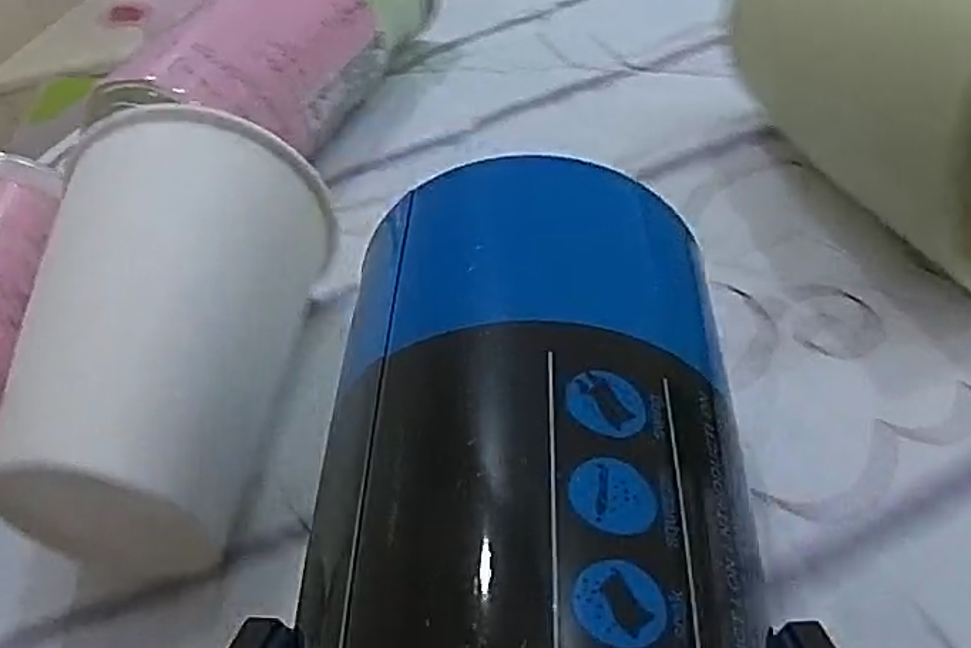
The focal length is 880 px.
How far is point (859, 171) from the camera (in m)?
0.187
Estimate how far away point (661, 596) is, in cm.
9.4
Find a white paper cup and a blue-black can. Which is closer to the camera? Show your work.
White paper cup: pixel (192, 227), depth ≈ 17.3 cm
Blue-black can: pixel (533, 620), depth ≈ 8.9 cm
Compare the depths: 8.9 < 17.3
Closer: blue-black can
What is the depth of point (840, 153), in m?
0.193
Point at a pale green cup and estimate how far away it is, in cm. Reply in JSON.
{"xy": [968, 86], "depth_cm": 14.2}
